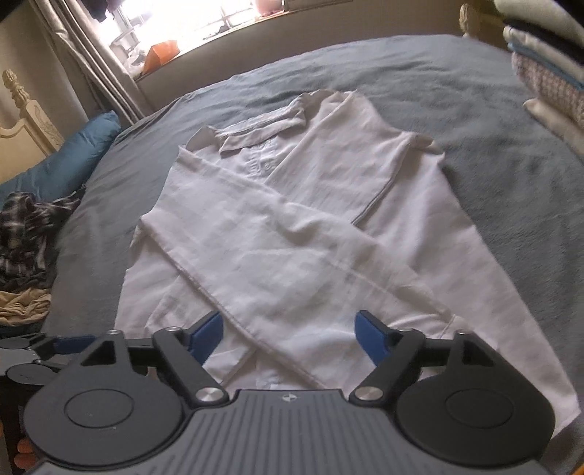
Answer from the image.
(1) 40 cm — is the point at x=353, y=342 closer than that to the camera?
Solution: Yes
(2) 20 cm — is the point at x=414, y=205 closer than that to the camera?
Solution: No
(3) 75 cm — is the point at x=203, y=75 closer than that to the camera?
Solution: No
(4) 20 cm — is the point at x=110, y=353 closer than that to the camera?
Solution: Yes
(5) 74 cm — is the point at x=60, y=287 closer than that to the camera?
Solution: Yes
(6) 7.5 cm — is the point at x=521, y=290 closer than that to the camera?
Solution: No
